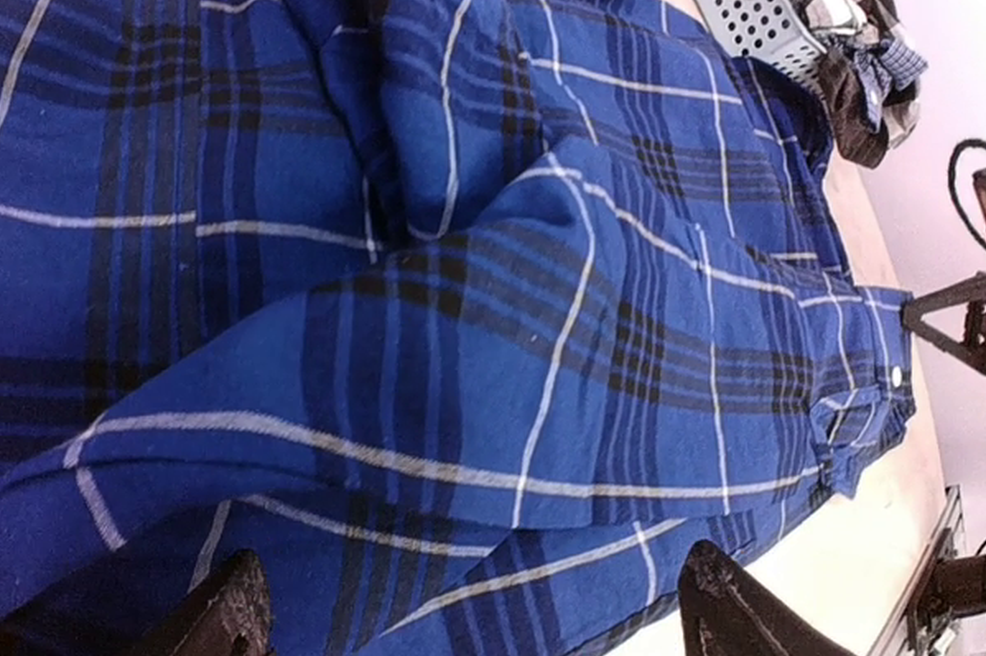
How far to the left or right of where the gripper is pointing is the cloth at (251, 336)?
It comes to 4.5 cm to the left.

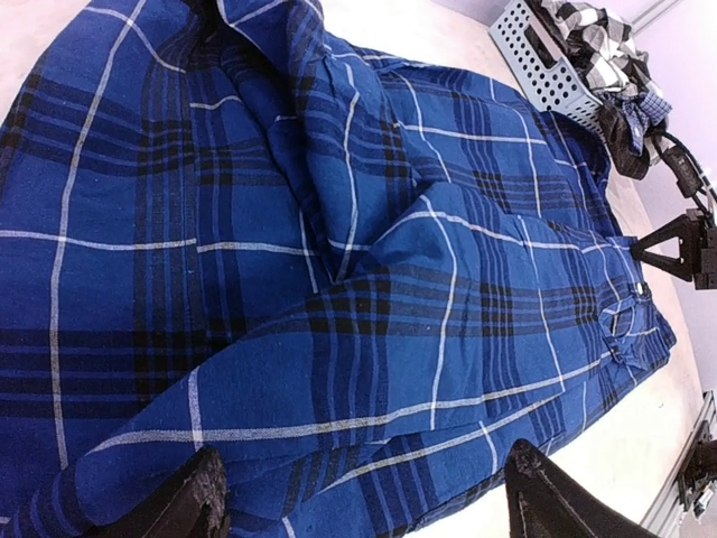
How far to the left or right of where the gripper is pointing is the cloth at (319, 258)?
It comes to 2.2 cm to the left.

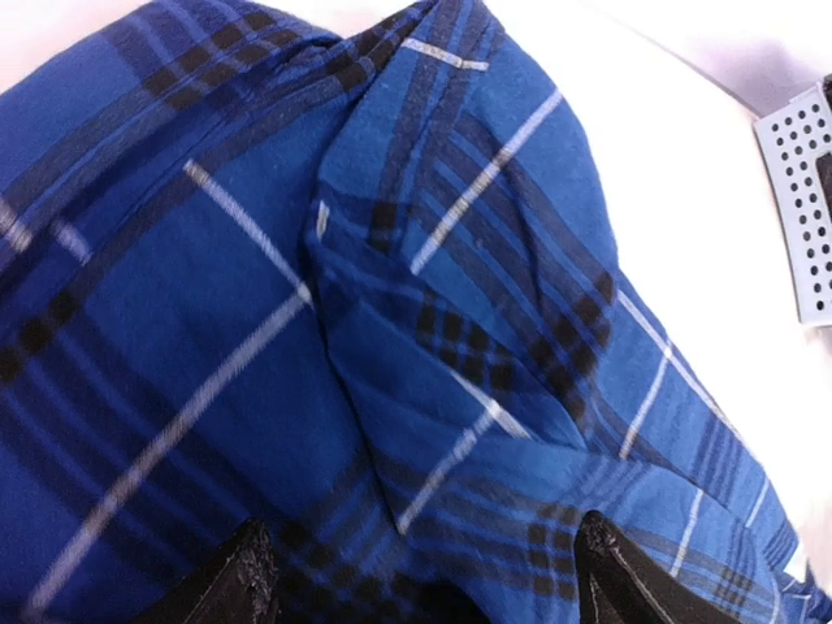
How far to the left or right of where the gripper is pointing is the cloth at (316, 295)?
It comes to 3.0 cm to the left.

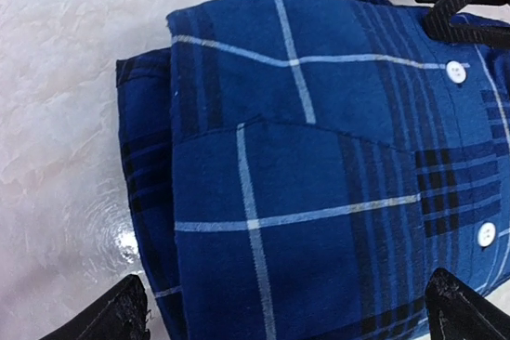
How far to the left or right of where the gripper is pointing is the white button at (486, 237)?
It comes to 10.2 cm to the right.

